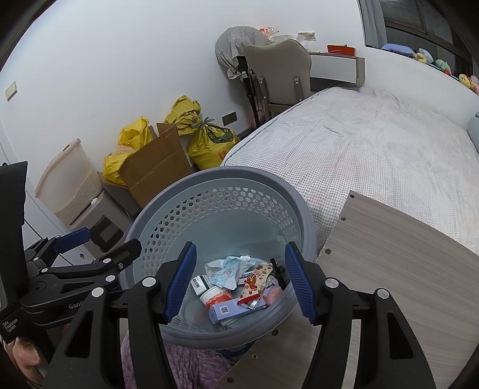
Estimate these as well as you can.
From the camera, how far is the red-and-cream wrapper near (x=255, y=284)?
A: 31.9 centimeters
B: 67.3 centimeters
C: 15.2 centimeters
A
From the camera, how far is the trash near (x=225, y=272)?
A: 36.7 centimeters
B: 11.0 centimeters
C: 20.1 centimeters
A
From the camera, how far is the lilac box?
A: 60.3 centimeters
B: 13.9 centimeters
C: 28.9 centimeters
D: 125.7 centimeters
C
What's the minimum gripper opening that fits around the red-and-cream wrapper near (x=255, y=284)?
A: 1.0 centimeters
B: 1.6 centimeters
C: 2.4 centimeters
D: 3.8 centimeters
D
